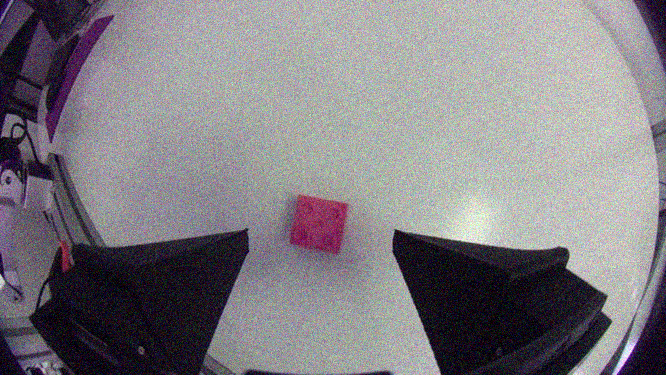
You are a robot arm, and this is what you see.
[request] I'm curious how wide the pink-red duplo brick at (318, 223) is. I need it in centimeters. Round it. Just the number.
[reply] 3
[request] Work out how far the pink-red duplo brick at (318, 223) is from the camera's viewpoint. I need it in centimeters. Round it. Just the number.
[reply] 14
